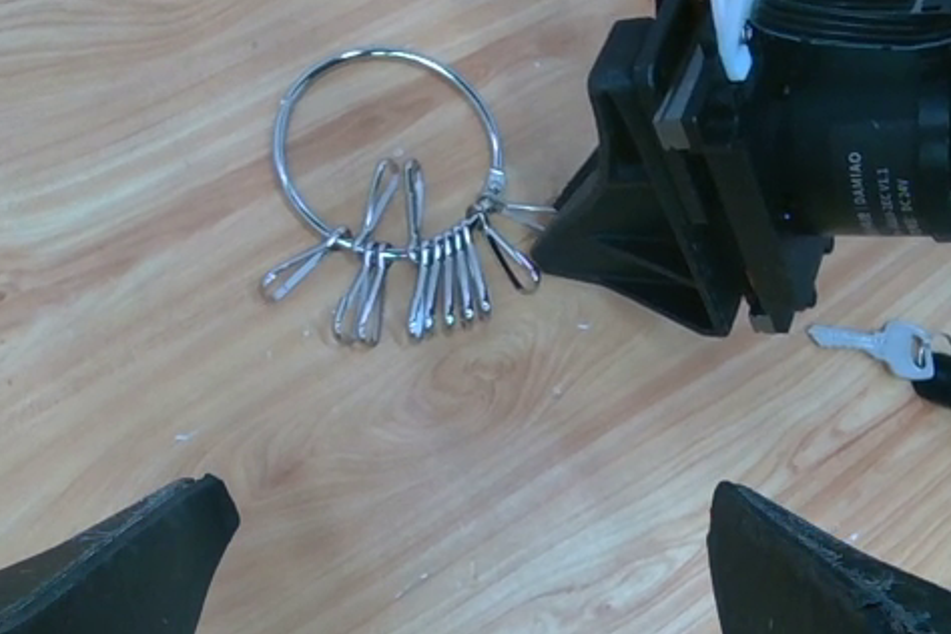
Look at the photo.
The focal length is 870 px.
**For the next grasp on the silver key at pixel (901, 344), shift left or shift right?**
right

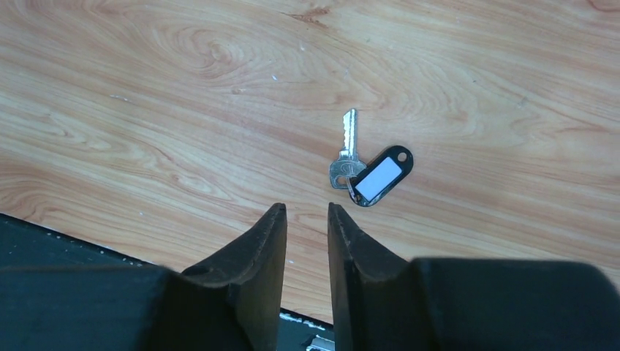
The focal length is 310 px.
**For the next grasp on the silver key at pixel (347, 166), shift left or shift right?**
right

